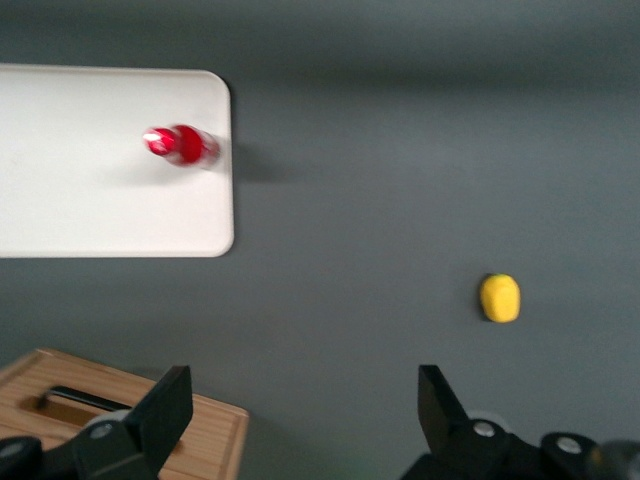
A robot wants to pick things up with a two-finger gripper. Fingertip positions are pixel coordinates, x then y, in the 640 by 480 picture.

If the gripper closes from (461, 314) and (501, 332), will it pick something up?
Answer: No

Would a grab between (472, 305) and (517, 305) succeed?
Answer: Yes

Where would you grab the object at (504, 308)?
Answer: [[488, 320], [505, 269]]

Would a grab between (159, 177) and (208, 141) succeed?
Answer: No

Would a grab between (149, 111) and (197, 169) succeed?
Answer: Yes

